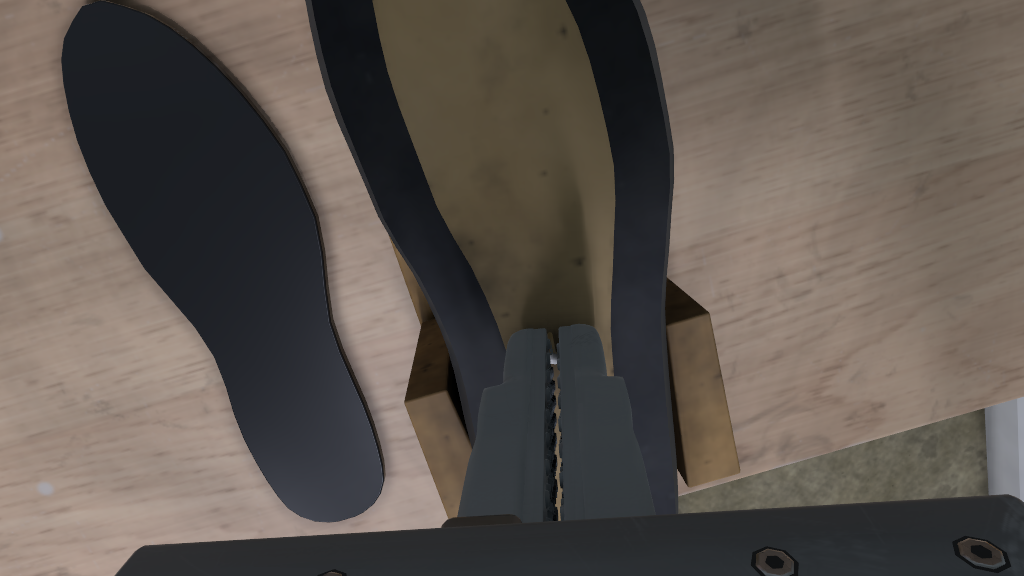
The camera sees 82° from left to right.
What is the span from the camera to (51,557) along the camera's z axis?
0.292 meters

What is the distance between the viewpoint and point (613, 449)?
10.5 cm

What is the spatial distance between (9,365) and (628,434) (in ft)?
0.952

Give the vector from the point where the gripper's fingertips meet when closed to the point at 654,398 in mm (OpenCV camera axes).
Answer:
(28, 12, 6)

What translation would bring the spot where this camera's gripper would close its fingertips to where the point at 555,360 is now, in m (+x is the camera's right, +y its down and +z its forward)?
(-0.001, -0.001, -0.011)

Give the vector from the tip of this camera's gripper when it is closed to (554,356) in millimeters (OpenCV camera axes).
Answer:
(-1, -2, -12)

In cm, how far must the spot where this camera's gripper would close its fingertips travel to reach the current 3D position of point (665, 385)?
3.4

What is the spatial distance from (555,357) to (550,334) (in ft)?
0.042

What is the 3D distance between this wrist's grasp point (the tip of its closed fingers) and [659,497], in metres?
0.056

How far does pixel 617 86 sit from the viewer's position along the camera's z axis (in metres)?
0.141

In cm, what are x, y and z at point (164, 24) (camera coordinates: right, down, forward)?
(-13.2, -10.0, 22.4)

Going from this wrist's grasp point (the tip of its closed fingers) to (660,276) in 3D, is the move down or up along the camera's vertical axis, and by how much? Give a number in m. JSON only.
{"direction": "up", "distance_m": 0.023}

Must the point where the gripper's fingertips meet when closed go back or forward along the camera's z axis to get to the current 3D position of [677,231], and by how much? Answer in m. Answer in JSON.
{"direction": "forward", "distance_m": 0.105}

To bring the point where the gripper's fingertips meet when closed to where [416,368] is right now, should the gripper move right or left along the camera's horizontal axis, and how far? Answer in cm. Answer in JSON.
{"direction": "left", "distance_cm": 4.5}

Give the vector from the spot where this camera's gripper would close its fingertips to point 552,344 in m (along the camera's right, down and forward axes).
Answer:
(-0.001, -0.004, -0.005)

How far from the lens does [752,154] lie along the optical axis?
0.260 meters

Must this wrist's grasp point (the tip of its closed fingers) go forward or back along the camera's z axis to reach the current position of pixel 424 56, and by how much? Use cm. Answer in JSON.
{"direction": "back", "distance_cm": 2.3}

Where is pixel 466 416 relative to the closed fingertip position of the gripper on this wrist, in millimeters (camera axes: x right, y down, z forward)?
(-26, 19, 13)

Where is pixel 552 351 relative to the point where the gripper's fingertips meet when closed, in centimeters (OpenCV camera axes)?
(-0.2, -0.3, -0.9)
